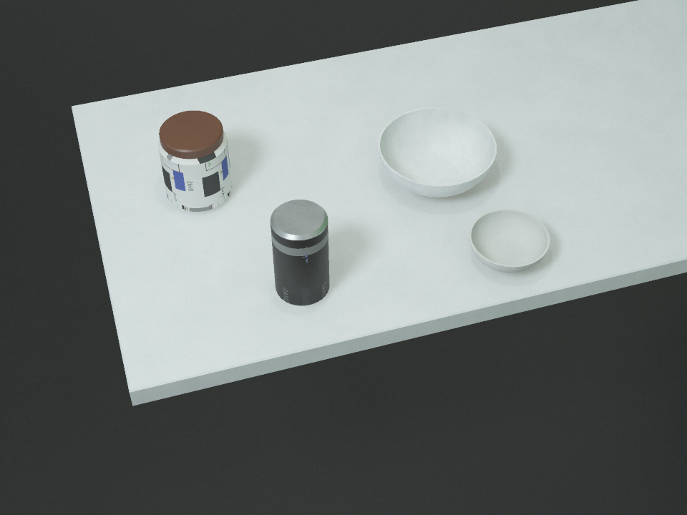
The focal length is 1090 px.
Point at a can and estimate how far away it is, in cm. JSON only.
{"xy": [300, 252], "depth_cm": 123.6}
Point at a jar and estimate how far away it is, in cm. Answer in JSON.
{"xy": [195, 161], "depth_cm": 135.3}
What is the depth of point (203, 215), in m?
1.42
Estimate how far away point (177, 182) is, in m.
1.38
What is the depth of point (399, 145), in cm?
147.7
